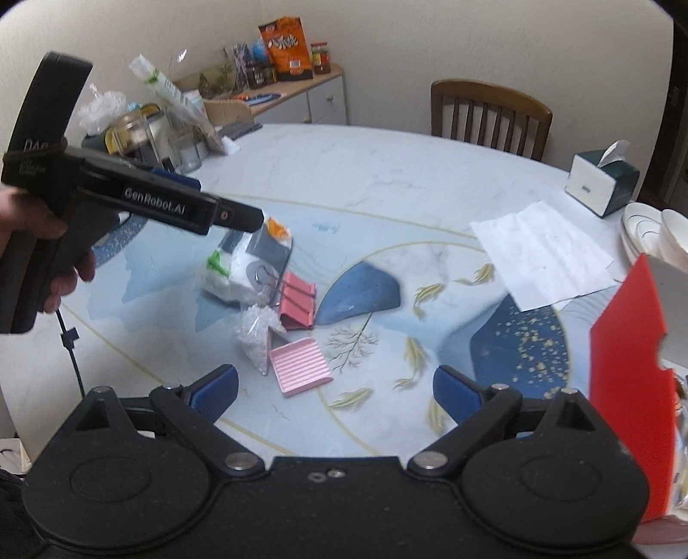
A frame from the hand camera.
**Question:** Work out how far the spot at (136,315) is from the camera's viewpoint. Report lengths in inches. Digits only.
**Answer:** 12.7

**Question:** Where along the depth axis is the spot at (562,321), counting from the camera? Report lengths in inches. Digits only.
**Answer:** 10.4

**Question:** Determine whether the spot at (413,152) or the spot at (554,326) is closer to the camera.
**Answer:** spot at (554,326)

